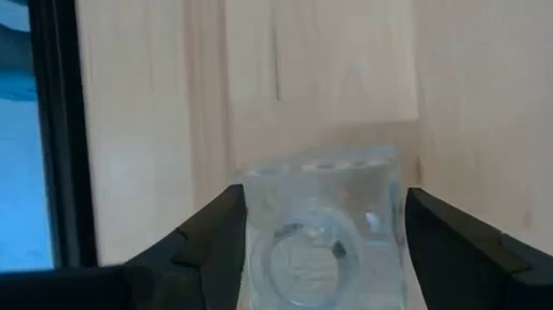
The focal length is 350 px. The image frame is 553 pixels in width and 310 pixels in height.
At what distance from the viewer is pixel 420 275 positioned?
0.302 feet

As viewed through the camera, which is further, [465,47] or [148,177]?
[148,177]

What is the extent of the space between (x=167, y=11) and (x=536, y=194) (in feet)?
0.66

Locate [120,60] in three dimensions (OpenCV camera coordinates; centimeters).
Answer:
(-8.8, -5.3, 20.1)

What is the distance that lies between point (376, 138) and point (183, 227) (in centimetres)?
11.0

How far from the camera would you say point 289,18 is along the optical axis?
169mm

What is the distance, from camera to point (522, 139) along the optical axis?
143 mm

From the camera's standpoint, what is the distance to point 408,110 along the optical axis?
156 millimetres

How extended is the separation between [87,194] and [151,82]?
8.0 centimetres

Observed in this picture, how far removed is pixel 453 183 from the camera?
0.15 meters

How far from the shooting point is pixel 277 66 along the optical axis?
17.3cm

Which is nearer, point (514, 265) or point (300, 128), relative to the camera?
point (514, 265)

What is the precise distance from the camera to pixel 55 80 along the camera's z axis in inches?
8.30

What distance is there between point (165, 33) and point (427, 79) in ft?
0.45

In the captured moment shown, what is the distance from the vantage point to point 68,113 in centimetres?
21.2

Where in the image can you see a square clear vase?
(322, 247)

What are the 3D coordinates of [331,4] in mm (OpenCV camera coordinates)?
(26, -71, 162)

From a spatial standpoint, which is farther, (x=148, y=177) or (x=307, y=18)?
(x=148, y=177)
